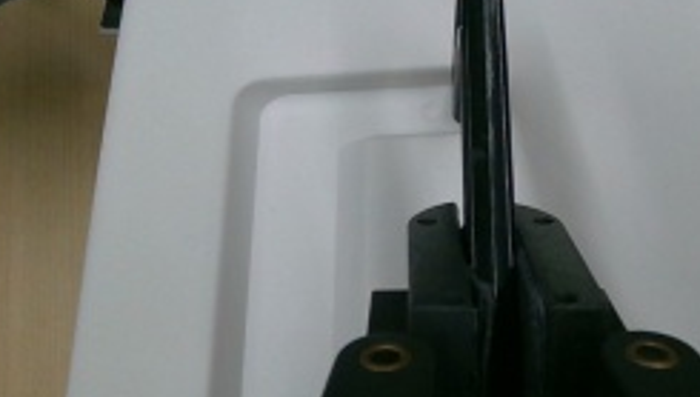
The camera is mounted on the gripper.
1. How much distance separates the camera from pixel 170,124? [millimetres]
157 millimetres
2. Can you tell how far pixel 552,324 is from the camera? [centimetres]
7.0 centimetres
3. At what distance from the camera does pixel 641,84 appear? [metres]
0.129 metres
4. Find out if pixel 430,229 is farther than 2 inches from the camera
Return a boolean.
true
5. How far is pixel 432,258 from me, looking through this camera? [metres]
0.088 metres
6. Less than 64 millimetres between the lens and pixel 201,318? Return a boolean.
false
